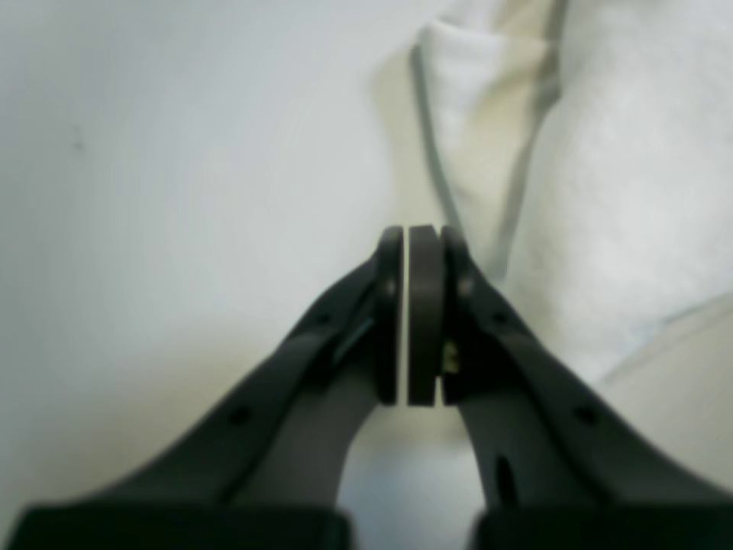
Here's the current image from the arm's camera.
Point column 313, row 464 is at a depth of 7.5 cm.
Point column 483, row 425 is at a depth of 8.5 cm.
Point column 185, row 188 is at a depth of 20.2 cm.
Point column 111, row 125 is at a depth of 21.5 cm.
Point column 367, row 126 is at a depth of 17.1 cm.
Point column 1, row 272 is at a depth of 24.3 cm.
